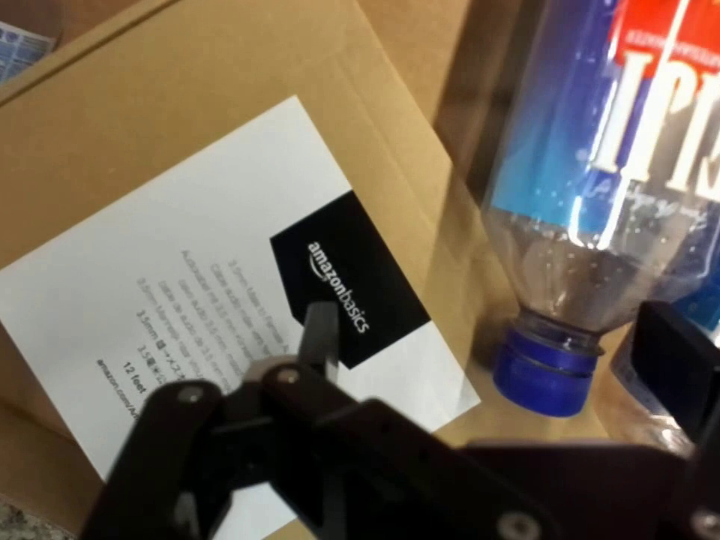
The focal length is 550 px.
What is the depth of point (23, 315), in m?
0.20
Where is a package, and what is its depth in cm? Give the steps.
Position in the image: (226, 210)
Endpoints: (56, 406), (450, 171)
Span in pixels = √((450 - 56)² + (406 - 171)²) = 459 px
True span ≈ 17.0 cm
Depth = focal length × true span / span in pixels = 550 × 17.0 / 459 = 20.4 cm
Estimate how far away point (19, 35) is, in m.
0.20
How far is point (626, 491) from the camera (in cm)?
8.6
